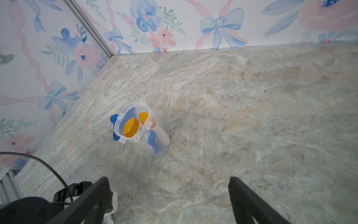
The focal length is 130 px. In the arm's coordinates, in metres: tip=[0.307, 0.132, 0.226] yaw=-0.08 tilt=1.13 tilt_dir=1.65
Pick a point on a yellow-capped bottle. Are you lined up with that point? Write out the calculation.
Yellow-capped bottle: at (131, 127)
Going straight down, the gripper lands at: (205, 201)
Offset right in the image ≈ -0.125 m
Offset up in the image ≈ 0.121 m
Image right, in the arm's axes = (cos(yaw), sin(yaw)) = (cos(-0.08), sin(-0.08)) = (0.997, -0.080)
Image up, in the arm's axes = (-sin(yaw), cos(yaw)) = (0.080, 0.997)
Move = offset right × image right + offset up × image up = -0.125 × (0.997, -0.080) + 0.121 × (0.080, 0.997) = (-0.115, 0.131) m
Goal = tip + move = (0.307, 0.132) + (-0.115, 0.131) = (0.192, 0.263) m
Length of the move = √((-0.115)² + 0.131²) = 0.174 m
Lined up (within 0.02 m)? 0.174 ≥ 0.02, so no
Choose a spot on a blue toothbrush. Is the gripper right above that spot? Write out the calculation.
Blue toothbrush: at (153, 141)
Going straight down, the gripper lands at: (205, 201)
Offset right in the image ≈ -0.086 m
Offset up in the image ≈ 0.098 m
Image right, in the arm's axes = (cos(yaw), sin(yaw)) = (cos(-0.08), sin(-0.08)) = (0.997, -0.080)
Image up, in the arm's axes = (-sin(yaw), cos(yaw)) = (0.080, 0.997)
Move = offset right × image right + offset up × image up = -0.086 × (0.997, -0.080) + 0.098 × (0.080, 0.997) = (-0.078, 0.105) m
Goal = tip + move = (0.307, 0.132) + (-0.078, 0.105) = (0.229, 0.237) m
Length of the move = √((-0.078)² + 0.105²) = 0.131 m
Lined up (within 0.02 m)? 0.131 ≥ 0.02, so no
